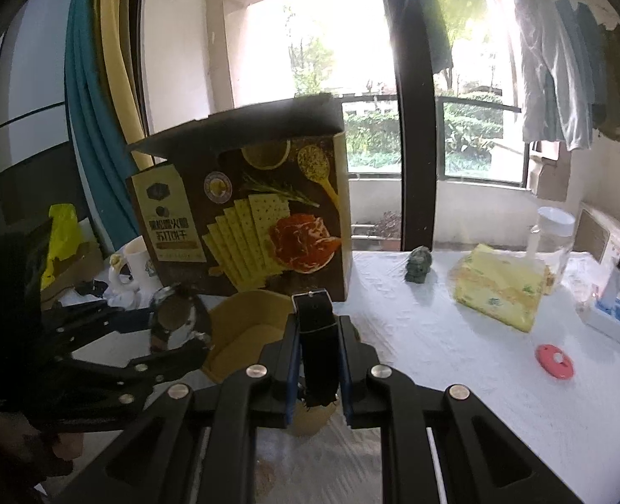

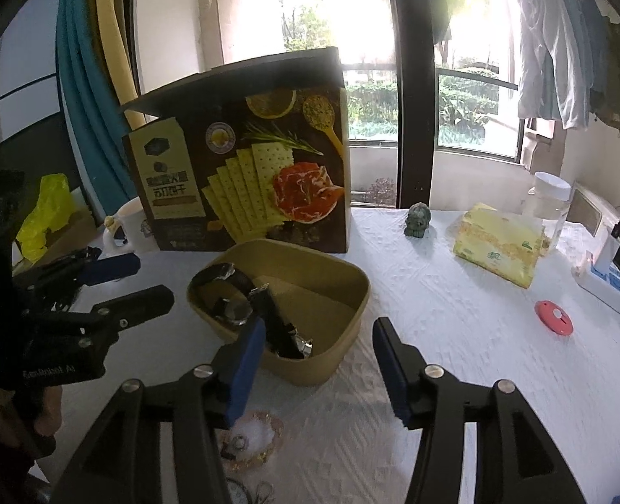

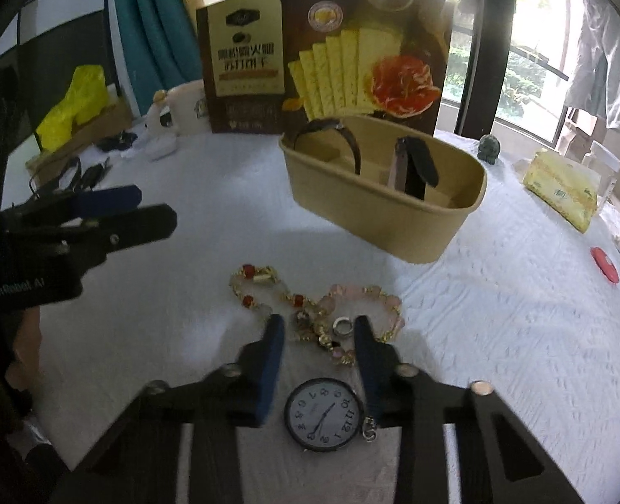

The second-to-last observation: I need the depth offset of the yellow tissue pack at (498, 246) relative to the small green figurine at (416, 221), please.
-3.4 inches
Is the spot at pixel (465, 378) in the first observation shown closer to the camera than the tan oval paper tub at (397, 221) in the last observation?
No
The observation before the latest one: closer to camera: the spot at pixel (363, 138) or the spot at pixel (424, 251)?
The spot at pixel (424, 251)
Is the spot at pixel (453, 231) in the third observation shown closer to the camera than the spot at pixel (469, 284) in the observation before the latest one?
Yes
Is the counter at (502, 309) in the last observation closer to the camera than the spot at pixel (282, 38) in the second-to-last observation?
Yes
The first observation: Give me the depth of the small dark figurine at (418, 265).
13.3 inches
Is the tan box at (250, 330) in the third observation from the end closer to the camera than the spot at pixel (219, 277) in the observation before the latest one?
No
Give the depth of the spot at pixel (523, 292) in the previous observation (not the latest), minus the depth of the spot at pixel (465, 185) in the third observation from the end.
-53.3 inches
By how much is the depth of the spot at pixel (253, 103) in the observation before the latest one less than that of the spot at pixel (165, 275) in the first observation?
5.9 inches
